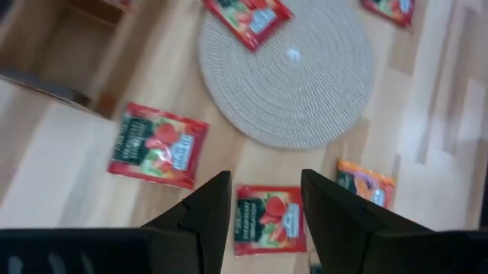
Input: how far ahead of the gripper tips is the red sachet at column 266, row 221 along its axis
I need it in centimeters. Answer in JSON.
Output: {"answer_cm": 10.4}
